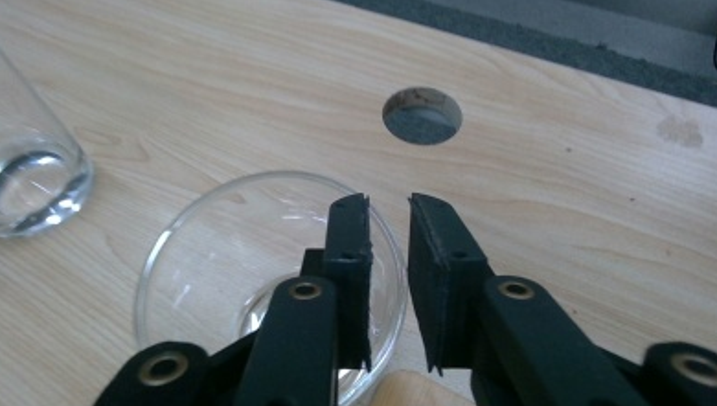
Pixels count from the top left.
### Say the depth of the spot at pixel 282,118. (in m) Digits only.
0.252

### What's farther from the viewpoint: the spot at pixel 530,215 or the spot at pixel 309,315?
spot at pixel 530,215

### Which of the two, the spot at pixel 210,157 or the spot at pixel 170,373, is further from the camera?
spot at pixel 210,157

### am i right that the spot at pixel 67,247 is further from camera than the spot at pixel 405,94
No.

